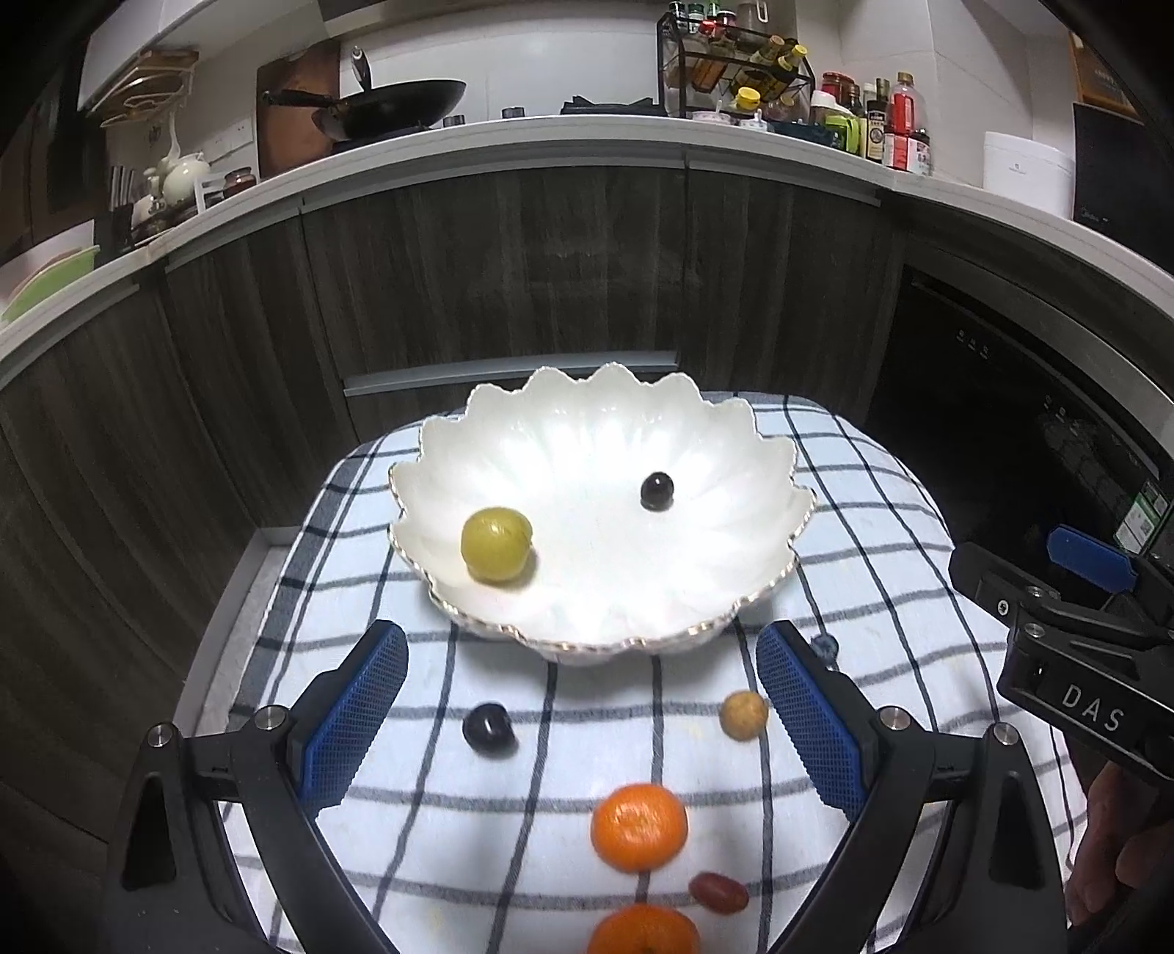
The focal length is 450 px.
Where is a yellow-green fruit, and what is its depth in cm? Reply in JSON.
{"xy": [495, 543], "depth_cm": 27.0}
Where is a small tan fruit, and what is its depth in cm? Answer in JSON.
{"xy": [743, 716], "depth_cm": 20.5}
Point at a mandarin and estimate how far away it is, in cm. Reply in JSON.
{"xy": [638, 825], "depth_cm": 15.3}
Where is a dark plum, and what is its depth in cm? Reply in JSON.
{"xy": [487, 728], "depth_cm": 20.5}
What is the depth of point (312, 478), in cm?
83.2
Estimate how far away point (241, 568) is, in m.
0.841
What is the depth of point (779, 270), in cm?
61.2
